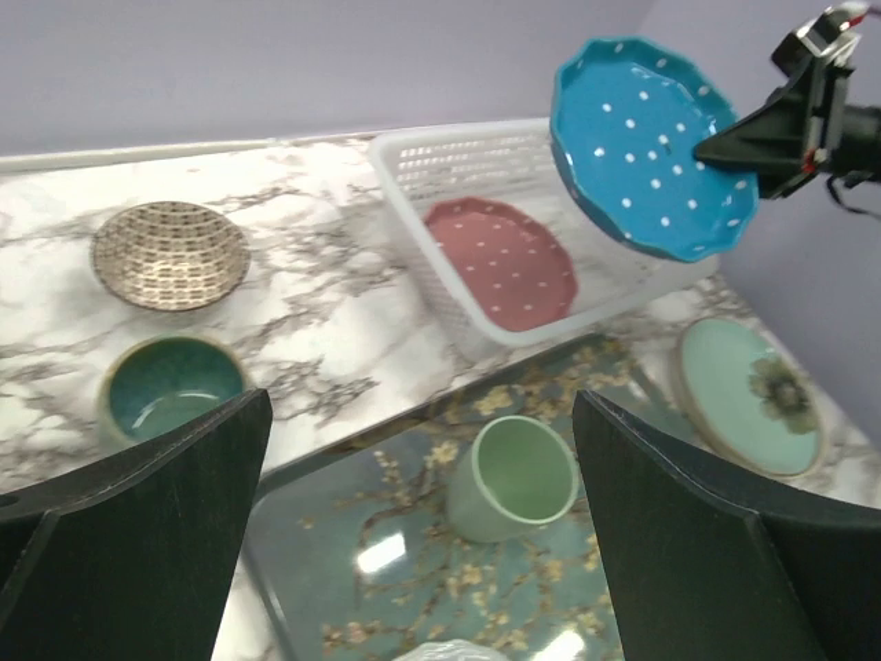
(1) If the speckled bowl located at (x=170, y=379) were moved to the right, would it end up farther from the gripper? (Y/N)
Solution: N
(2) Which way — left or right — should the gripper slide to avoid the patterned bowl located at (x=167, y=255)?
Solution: right
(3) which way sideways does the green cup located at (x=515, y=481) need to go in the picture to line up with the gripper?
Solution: left
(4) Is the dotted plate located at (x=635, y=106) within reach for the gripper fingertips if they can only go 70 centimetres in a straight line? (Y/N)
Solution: Y
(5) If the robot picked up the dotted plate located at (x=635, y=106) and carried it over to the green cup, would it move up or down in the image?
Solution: down
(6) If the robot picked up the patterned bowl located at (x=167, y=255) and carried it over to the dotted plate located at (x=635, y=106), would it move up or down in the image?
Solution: up
